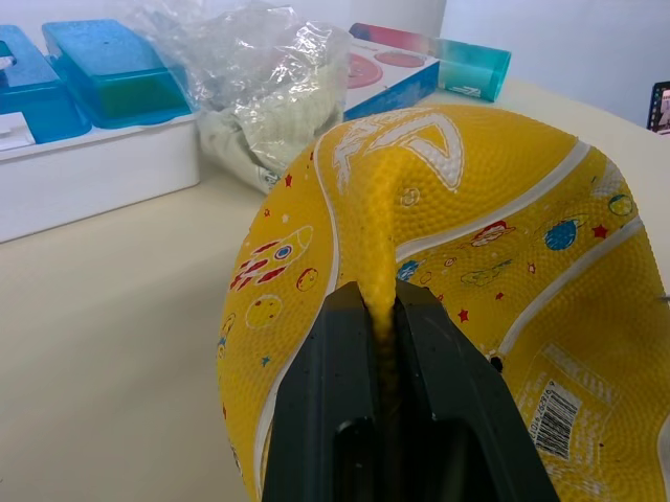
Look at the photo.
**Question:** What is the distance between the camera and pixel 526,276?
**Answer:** 0.149 metres

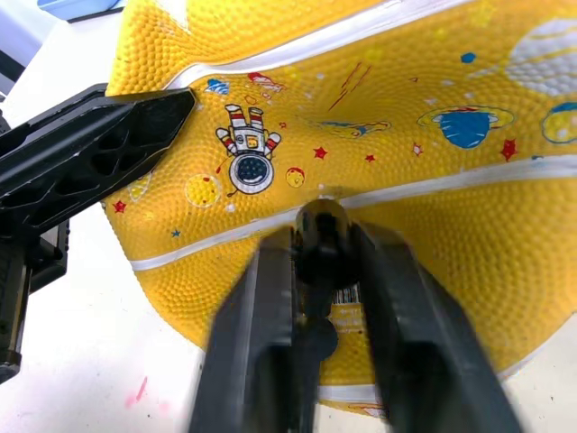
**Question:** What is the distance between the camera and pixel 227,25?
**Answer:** 0.089 metres

